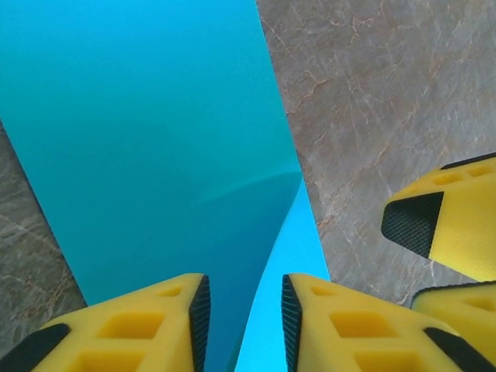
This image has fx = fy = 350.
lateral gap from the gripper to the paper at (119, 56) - 3.7 cm to the left
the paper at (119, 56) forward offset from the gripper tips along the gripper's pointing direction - 3.4 cm
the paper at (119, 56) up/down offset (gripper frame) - 5.5 cm up
